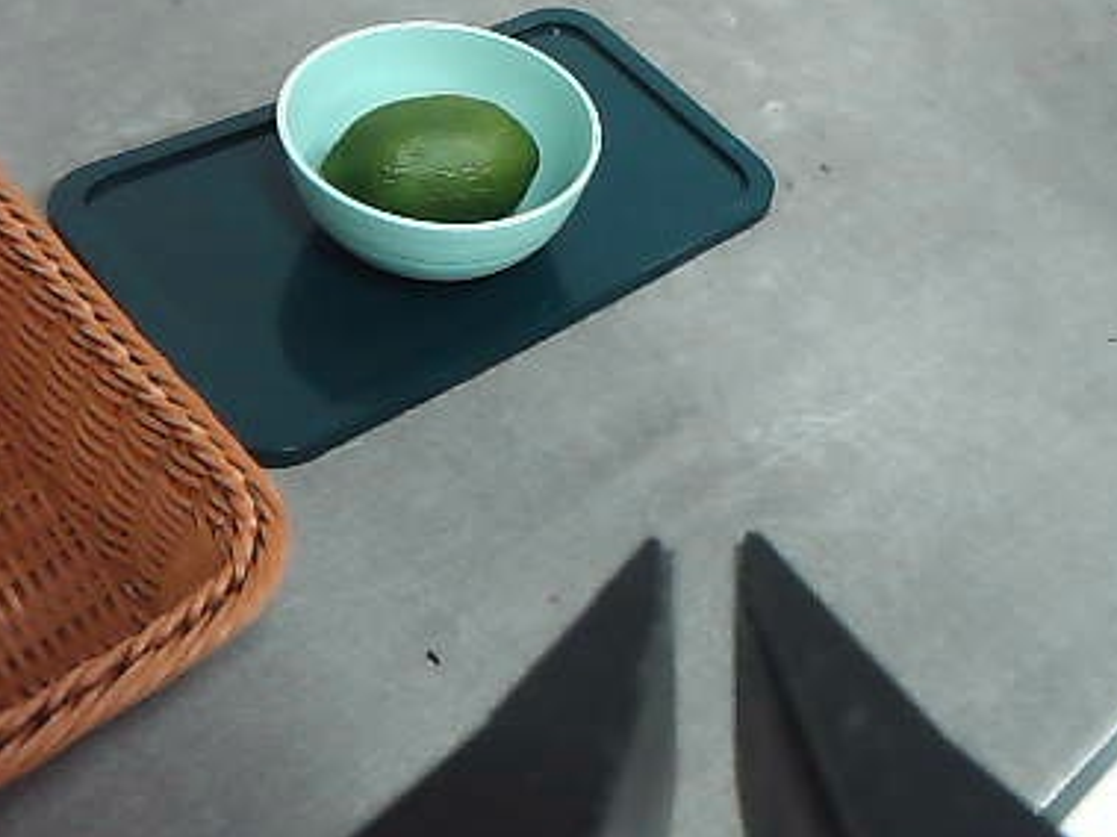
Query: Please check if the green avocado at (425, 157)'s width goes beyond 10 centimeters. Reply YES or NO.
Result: NO
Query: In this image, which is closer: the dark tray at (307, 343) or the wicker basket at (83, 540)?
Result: the wicker basket
